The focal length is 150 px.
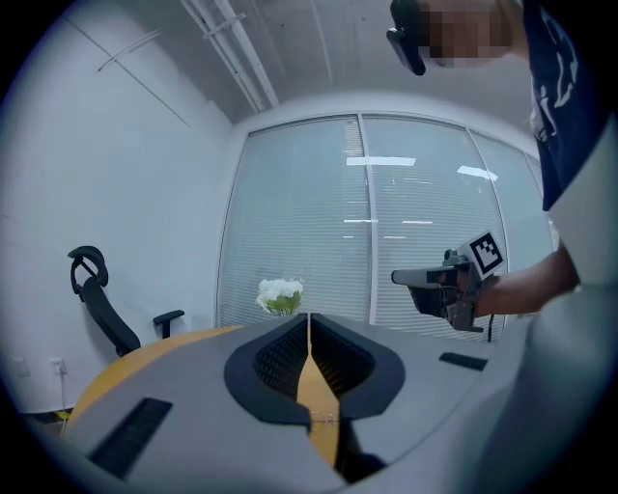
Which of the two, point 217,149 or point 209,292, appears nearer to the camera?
point 209,292

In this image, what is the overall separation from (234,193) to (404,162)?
1358mm

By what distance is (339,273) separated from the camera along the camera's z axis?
0.838m

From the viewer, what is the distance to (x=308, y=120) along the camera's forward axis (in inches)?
43.23

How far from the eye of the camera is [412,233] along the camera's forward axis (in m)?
0.765

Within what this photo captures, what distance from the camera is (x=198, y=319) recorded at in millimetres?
955

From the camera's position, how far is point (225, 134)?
125.2 cm

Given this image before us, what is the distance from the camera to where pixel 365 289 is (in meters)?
0.787

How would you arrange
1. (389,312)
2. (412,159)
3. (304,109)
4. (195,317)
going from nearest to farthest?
(389,312) < (412,159) < (195,317) < (304,109)

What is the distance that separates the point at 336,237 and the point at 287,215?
36.8 cm

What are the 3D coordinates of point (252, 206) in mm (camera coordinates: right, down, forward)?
(-428, -291, 1065)

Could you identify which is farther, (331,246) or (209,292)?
(209,292)

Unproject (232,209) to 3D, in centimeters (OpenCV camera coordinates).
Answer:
(-62.7, -28.9, 111.1)

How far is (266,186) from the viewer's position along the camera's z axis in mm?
1070

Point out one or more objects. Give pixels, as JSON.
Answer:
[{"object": "office chair", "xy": [98, 300]}]

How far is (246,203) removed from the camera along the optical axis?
1.086 metres

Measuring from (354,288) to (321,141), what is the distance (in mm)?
1127

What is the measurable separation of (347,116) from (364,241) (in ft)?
3.735
